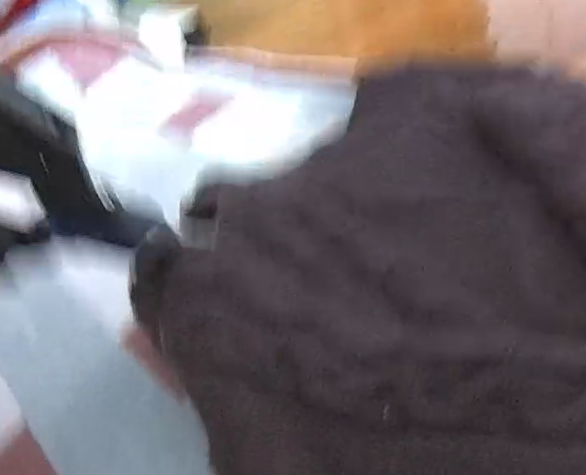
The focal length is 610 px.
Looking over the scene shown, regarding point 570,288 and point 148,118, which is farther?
point 148,118

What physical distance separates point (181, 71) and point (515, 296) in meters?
0.44

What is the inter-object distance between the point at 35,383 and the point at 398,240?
20.4 centimetres

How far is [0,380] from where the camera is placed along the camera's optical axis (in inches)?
12.53

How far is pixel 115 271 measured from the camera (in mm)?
355

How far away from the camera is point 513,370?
0.20 m

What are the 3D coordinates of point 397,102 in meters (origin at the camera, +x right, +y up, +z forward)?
(0.061, 0.083, 0.359)

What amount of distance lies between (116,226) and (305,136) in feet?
0.61

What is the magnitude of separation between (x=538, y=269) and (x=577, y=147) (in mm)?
71

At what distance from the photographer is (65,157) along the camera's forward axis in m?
0.22

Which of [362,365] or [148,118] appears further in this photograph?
[148,118]

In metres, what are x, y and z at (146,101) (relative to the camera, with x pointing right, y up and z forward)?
(-0.134, 0.129, 0.548)

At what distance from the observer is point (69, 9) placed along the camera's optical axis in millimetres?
800

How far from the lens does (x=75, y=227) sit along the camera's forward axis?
9.73 inches

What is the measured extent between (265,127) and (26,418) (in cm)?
25.5

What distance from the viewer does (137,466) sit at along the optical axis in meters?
0.24

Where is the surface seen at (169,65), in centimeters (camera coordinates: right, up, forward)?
(-12.4, 17.7, 59.8)

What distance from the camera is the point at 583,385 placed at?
0.18 m

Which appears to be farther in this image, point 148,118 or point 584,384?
point 148,118

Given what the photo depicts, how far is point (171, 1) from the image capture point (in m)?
0.93

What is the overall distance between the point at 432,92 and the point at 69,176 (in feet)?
0.71
